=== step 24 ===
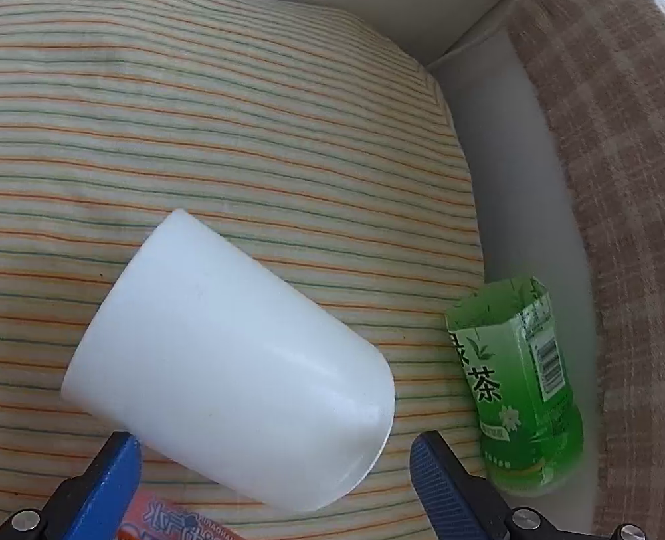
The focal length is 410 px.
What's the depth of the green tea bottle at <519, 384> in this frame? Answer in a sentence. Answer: The depth is 18.1 cm.
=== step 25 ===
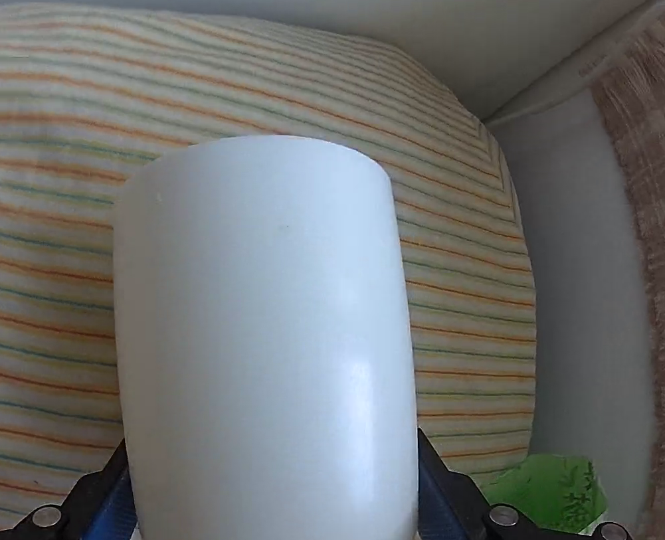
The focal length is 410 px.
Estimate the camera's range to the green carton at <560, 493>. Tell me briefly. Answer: Roughly 13.1 cm.
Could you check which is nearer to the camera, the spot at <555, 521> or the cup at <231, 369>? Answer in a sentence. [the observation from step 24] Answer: The cup at <231, 369> is closer.
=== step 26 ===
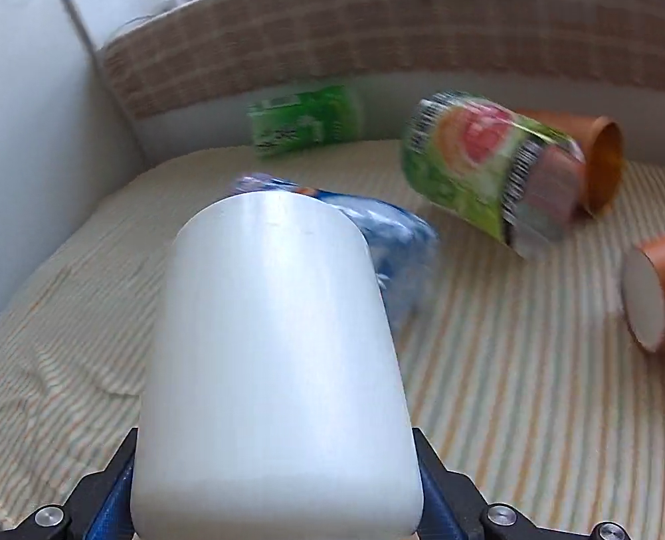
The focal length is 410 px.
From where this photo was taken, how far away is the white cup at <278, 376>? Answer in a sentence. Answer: I'd estimate 8.2 cm.
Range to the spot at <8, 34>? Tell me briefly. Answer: Looks like 33.4 cm.
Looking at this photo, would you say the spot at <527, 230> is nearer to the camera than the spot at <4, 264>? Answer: Yep
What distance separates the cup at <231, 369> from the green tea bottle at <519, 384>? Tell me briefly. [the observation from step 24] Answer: Somewhere around 14.8 cm.
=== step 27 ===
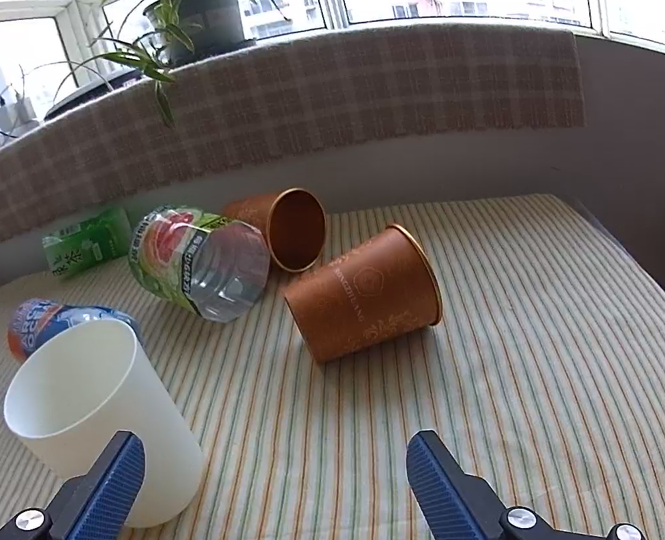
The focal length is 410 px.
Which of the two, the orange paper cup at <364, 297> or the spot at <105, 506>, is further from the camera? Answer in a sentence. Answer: I'd go with the orange paper cup at <364, 297>.
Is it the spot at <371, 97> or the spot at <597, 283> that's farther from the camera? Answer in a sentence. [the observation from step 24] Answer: The more distant is the spot at <371, 97>.
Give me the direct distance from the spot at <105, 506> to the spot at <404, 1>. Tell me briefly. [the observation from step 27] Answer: Around 128.4 cm, point to point.
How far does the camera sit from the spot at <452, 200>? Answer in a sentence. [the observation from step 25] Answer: The camera is 18.7 cm from the spot at <452, 200>.
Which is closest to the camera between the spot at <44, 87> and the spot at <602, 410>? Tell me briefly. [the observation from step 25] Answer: The spot at <44, 87>, by the look of it.
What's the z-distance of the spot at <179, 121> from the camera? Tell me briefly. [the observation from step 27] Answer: About 42.2 cm.
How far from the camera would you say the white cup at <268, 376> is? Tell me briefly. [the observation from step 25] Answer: About 6.2 cm.
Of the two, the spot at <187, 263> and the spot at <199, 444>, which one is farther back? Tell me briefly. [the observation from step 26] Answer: The spot at <187, 263>, by depth.
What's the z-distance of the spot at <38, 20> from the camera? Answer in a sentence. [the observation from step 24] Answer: I'd say 15.9 cm.
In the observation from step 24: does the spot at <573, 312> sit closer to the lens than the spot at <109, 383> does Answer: Nope
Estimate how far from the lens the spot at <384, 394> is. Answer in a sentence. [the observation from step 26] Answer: I'd say 9.1 cm.
